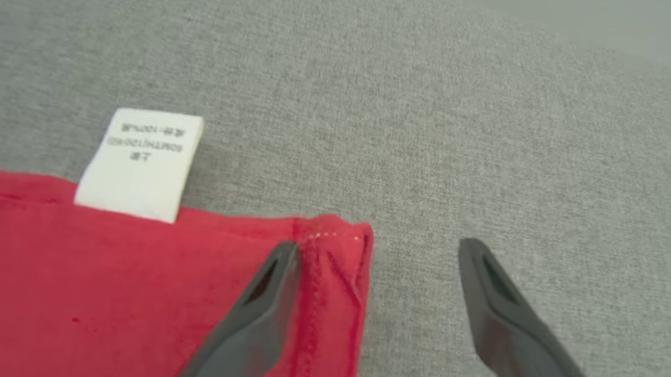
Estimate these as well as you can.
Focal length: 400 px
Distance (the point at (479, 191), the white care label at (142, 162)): 11 cm
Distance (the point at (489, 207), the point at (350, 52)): 9 cm
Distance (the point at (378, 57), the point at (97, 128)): 11 cm
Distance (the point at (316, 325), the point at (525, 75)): 16 cm
